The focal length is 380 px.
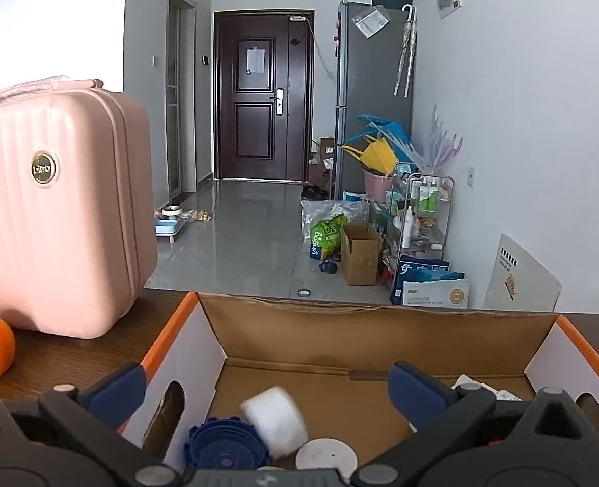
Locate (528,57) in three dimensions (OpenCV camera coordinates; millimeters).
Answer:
(797, -646, 1022)

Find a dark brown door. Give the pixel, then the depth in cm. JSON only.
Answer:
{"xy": [263, 95], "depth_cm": 426.4}

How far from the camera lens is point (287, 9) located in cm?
385.2

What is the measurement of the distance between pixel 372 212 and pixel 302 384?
2.218 m

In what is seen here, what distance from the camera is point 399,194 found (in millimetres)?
1987

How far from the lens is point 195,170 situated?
3757mm

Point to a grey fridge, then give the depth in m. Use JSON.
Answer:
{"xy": [375, 100], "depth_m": 2.648}

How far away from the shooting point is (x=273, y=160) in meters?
4.544

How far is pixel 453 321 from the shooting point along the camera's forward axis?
11.43 inches

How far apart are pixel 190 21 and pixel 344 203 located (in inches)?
100.34

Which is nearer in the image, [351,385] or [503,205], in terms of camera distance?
[351,385]

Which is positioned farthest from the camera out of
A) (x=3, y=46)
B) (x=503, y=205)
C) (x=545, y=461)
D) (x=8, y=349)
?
(x=3, y=46)

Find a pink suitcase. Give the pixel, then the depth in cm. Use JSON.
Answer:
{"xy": [26, 217], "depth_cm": 26.4}

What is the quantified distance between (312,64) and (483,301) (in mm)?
3616

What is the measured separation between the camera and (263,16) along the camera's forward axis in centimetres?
391.3

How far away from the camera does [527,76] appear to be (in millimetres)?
1055

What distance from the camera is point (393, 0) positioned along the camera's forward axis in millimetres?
2407

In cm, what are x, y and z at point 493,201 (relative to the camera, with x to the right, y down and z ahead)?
(77.0, -17.7, 137.0)

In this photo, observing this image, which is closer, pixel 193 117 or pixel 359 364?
pixel 359 364

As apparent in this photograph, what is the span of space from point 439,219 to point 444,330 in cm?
167.3

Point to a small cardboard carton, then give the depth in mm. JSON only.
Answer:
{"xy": [359, 253], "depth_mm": 2092}
